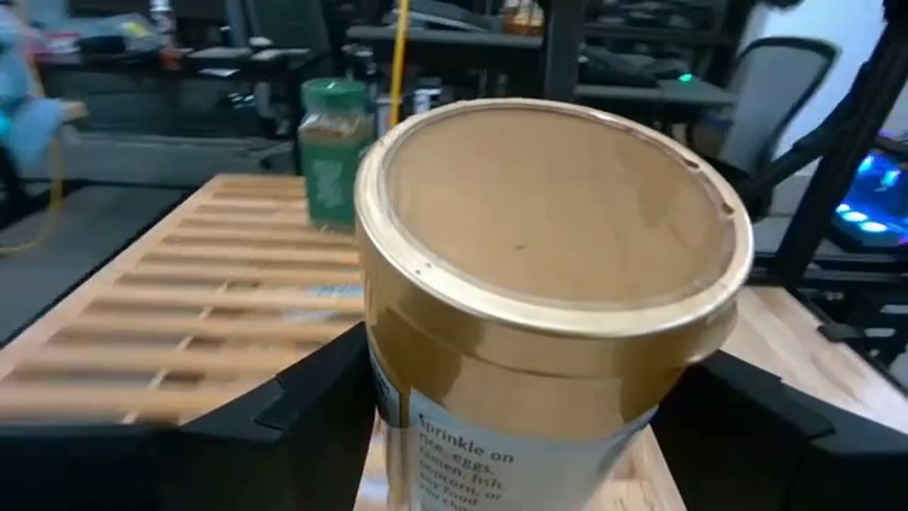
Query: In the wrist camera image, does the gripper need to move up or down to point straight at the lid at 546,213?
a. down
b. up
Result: b
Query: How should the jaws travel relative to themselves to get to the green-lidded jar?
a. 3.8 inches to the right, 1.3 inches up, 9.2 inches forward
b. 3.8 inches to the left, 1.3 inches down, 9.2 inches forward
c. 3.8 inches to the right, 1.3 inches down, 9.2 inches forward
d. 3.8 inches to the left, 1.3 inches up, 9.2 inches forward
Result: d
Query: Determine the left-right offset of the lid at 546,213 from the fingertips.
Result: 0.4 inches to the right
